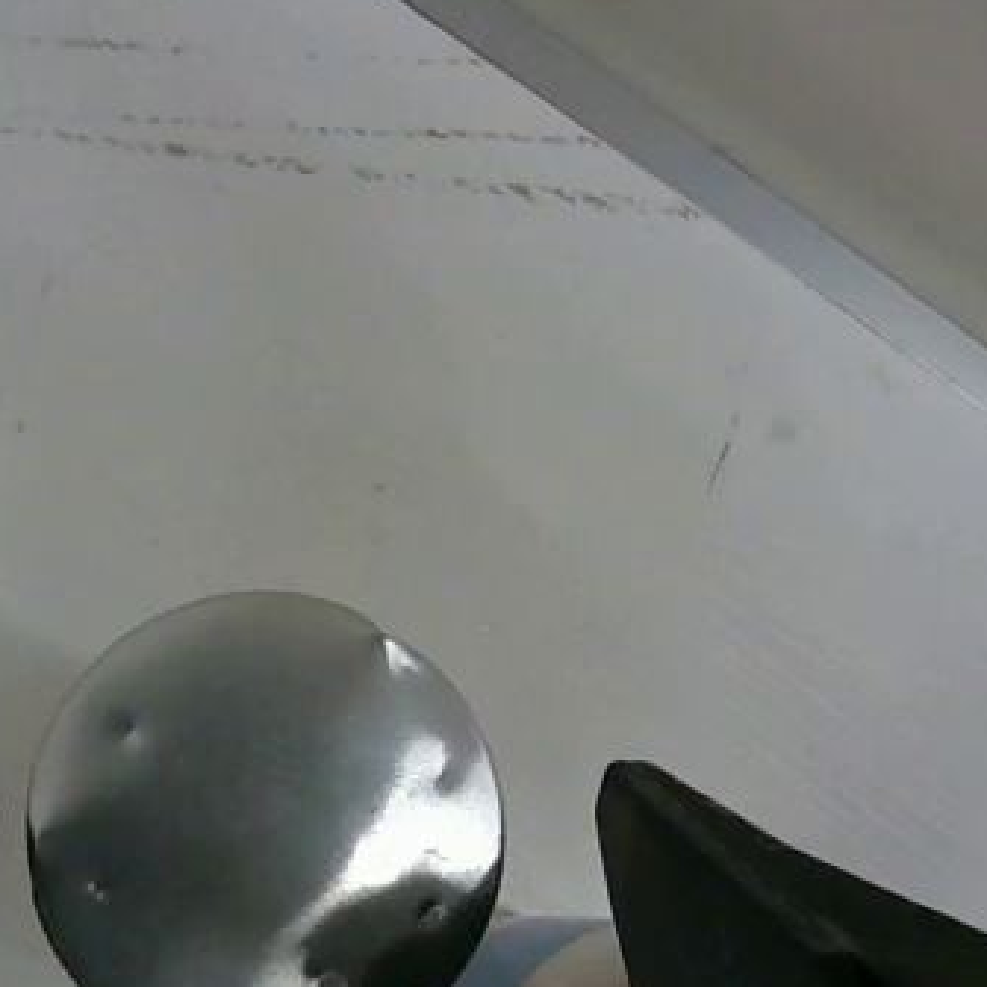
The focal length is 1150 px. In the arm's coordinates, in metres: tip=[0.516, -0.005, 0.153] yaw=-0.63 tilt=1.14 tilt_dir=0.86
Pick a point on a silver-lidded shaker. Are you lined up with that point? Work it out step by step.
Silver-lidded shaker: pixel (266, 832)
Where the gripper would land if it went straight down: (289, 789)
Gap right in the picture ≈ -0.005 m
Gap up in the picture ≈ -0.007 m
Picture right, in the arm's axes = (cos(yaw), sin(yaw)) = (cos(-0.63), sin(-0.63)) = (0.808, -0.589)
Picture up, in the arm's axes = (-sin(yaw), cos(yaw)) = (0.589, 0.808)
Move = gap right × picture right + gap up × picture up = -0.005 × (0.808, -0.589) + (-0.007) × (0.589, 0.808) = (-0.008, -0.003) m
Goal = tip + move = (0.516, -0.005) + (-0.008, -0.003) = (0.508, -0.008) m
Length of the move = √((-0.008)² + (-0.003)²) = 0.009 m
Lined up (within 0.02 m)? 0.009 < 0.02, so yes
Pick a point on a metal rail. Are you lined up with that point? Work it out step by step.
Metal rail: pixel (820, 234)
Where the gripper would land if it went straight down: (289, 789)
Gap right in the picture ≈ 0.180 m
Gap up in the picture ≈ 0.192 m
Picture right, in the arm's axes = (cos(yaw), sin(yaw)) = (cos(-0.63), sin(-0.63)) = (0.808, -0.589)
Picture up, in the arm's axes = (-sin(yaw), cos(yaw)) = (0.589, 0.808)
Move = gap right × picture right + gap up × picture up = 0.180 × (0.808, -0.589) + 0.192 × (0.589, 0.808) = (0.259, 0.049) m
Goal = tip + move = (0.516, -0.005) + (0.259, 0.049) = (0.775, 0.044) m
Length of the move = √(0.259² + 0.049²) = 0.264 m
Lined up (within 0.02 m)? 0.264 ≥ 0.02, so no
